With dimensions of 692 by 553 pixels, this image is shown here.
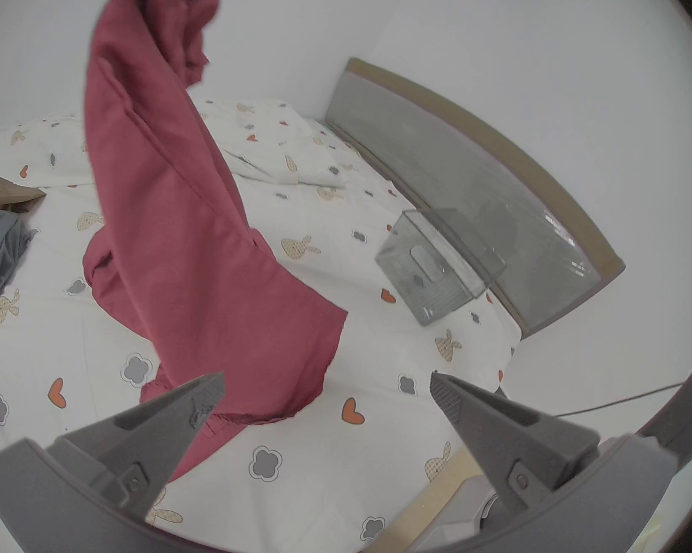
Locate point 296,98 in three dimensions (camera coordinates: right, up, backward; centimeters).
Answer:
(-24.3, 94.2, -93.1)

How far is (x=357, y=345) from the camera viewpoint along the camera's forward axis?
38.3cm

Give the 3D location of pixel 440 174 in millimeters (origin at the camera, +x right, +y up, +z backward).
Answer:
(370, 388, -767)

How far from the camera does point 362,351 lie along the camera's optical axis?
1.245 ft

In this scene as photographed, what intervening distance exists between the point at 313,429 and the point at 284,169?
0.593 meters

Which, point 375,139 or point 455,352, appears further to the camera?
point 375,139

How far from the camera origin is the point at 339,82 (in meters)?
0.970

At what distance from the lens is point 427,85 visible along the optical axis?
0.770 metres

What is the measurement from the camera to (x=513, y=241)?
0.636m

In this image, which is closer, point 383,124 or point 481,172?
point 481,172

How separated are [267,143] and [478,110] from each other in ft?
2.705

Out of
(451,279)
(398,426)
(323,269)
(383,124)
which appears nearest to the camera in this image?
(398,426)

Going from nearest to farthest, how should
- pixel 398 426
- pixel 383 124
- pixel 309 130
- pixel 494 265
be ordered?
pixel 398 426
pixel 494 265
pixel 309 130
pixel 383 124

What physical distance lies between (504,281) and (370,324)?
583mm

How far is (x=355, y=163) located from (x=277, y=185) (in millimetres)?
471

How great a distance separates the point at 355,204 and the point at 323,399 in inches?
21.73

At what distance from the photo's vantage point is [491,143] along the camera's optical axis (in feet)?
2.037

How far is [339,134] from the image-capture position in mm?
1077

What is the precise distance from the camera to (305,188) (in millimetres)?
609

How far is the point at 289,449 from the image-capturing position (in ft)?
0.790

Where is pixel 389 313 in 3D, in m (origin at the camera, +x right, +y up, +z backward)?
(0.092, -0.078, -0.460)

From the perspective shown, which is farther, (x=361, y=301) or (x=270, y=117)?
(x=270, y=117)

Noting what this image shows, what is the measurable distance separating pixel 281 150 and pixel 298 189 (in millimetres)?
131
